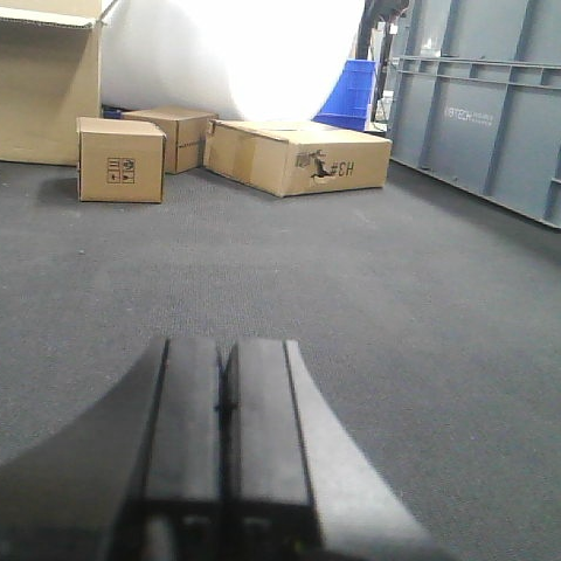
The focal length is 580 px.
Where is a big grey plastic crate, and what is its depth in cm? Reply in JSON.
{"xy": [504, 131], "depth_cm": 92.6}
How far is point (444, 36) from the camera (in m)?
1.089
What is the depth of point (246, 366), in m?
0.102
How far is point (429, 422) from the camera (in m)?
0.369
